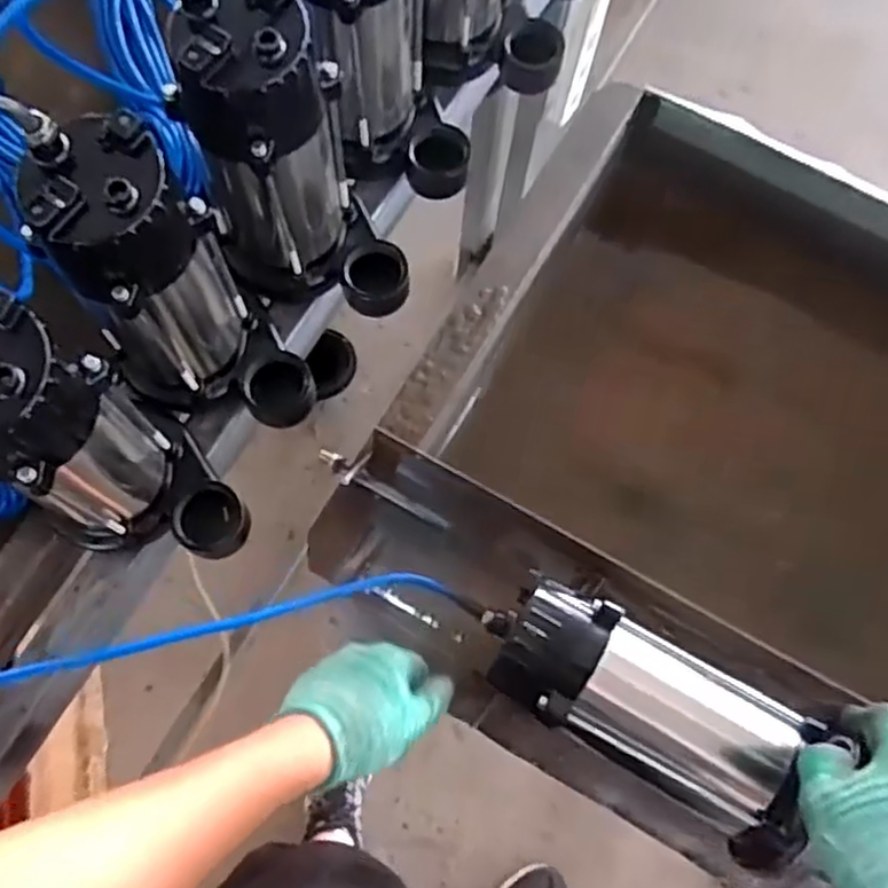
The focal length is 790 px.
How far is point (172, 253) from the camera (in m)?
0.504
